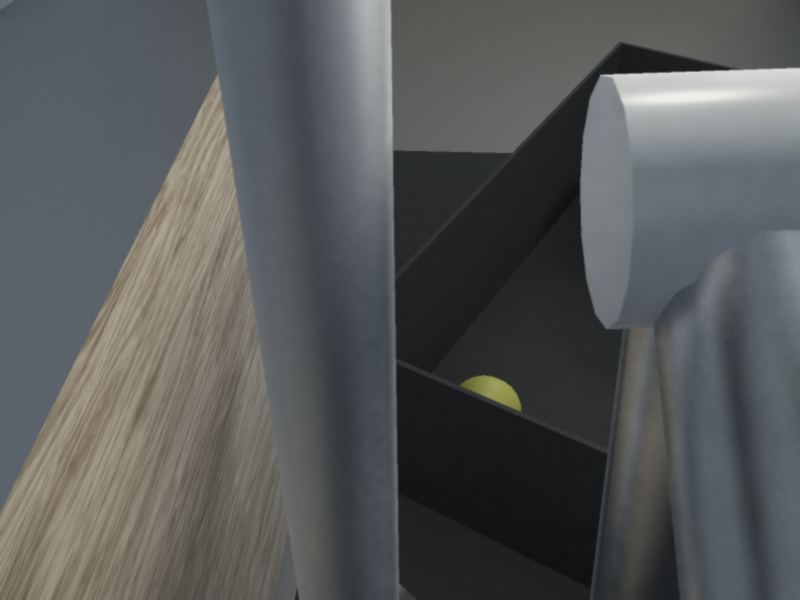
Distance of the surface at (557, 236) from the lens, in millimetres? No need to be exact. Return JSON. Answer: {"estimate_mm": 1113}
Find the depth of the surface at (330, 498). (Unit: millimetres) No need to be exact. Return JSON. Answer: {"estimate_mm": 424}
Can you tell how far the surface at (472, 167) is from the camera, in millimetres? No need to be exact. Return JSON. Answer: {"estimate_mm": 1235}
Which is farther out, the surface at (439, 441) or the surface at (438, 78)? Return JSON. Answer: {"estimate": "surface at (438, 78)"}
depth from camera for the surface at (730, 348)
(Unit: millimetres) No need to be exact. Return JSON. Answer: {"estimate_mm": 309}
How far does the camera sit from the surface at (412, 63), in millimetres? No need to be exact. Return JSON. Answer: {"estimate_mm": 2881}
